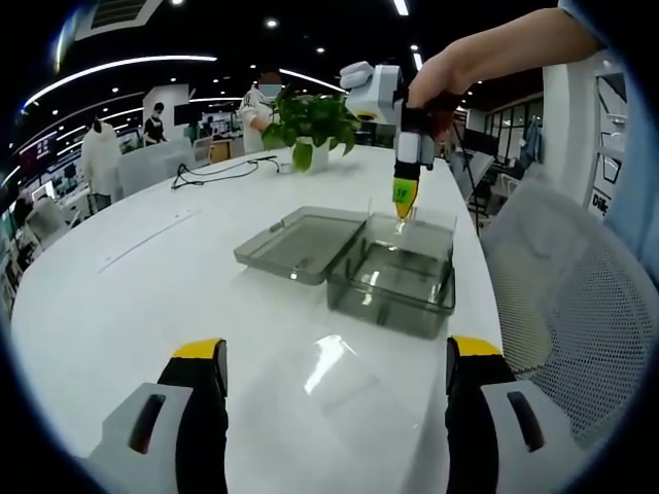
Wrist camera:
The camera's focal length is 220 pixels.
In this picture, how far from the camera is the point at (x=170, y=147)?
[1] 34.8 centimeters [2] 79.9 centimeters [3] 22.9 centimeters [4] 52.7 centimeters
2

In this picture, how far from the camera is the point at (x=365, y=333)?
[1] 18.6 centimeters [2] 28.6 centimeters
1

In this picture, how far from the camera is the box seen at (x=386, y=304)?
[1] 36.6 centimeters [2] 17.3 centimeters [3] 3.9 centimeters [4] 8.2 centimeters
2

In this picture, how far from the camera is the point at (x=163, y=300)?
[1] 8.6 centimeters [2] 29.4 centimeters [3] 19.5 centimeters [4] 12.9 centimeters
3

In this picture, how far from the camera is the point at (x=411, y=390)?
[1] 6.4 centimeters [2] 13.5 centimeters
2

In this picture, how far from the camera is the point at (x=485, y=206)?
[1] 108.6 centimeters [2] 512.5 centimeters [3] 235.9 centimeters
3

